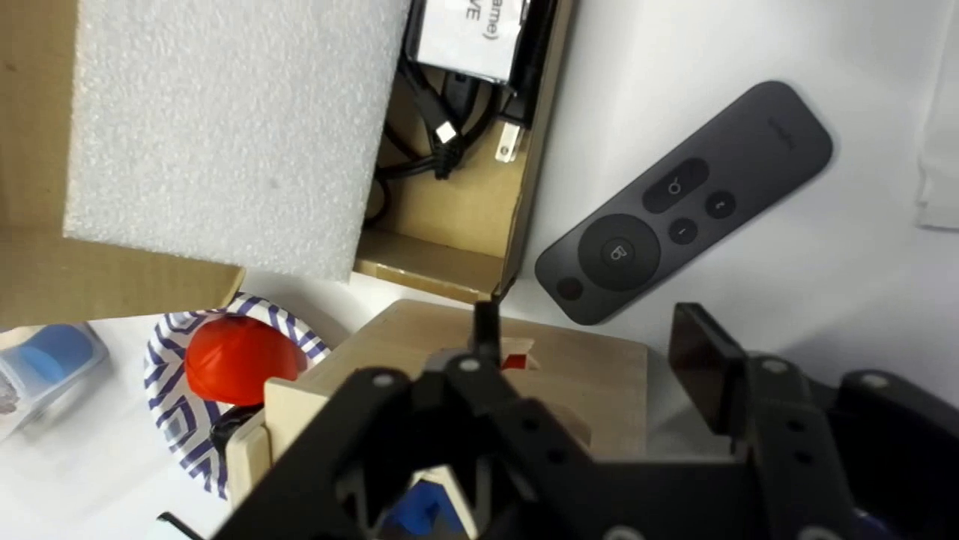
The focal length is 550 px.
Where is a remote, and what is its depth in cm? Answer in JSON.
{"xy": [682, 202], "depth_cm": 25.8}
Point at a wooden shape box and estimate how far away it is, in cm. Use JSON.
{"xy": [599, 360], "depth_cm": 26.3}
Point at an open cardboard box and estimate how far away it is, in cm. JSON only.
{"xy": [449, 263], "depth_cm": 28.1}
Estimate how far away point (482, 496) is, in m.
0.104
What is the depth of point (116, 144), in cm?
21.6
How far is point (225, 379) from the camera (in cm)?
29.9
